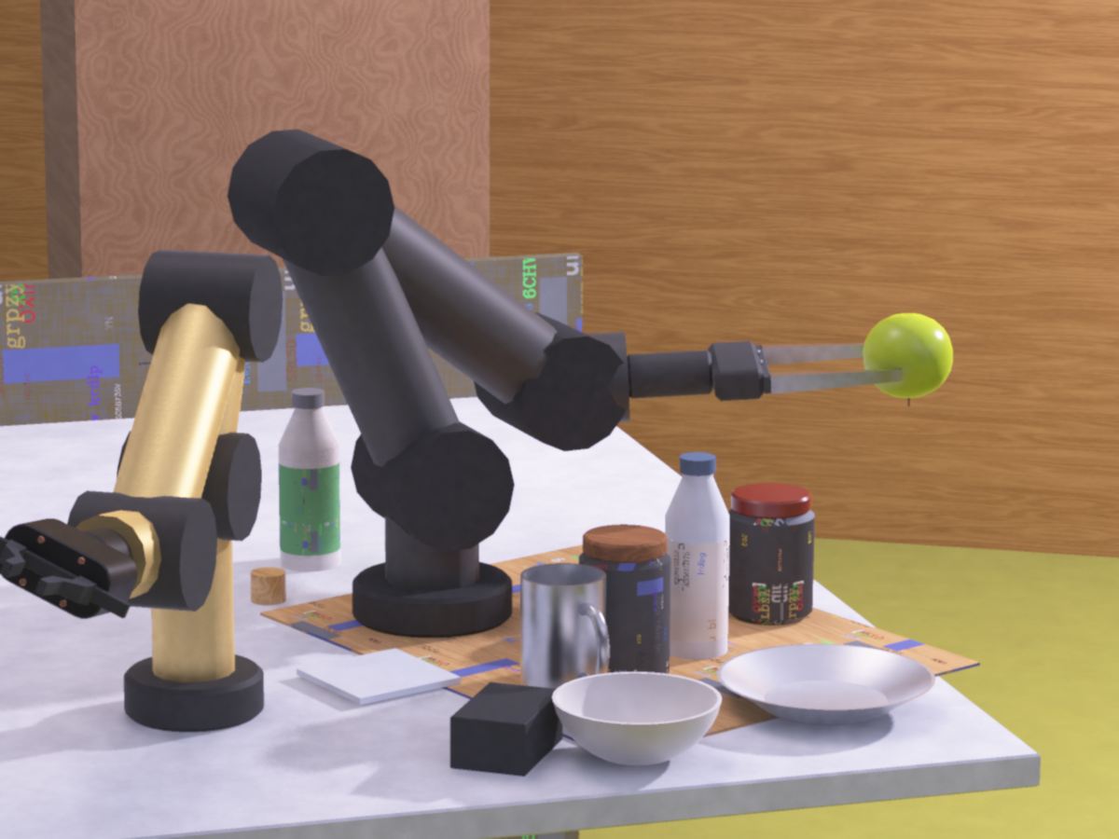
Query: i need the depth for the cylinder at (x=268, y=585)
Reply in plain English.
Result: 10.3 ft or so.
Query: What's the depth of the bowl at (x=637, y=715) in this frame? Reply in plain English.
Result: The depth is 9.1 ft.
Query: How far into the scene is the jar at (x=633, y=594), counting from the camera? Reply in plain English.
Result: The depth is 9.4 ft.
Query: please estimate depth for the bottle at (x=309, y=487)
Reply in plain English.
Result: Around 10.6 ft.
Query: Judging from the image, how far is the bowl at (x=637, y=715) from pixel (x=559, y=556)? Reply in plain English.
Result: Straight line: 1.7 ft.
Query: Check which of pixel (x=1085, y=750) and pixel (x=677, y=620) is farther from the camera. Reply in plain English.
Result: The farther one is pixel (x=1085, y=750).
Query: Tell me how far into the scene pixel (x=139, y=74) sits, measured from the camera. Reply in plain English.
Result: Close to 13.5 ft.
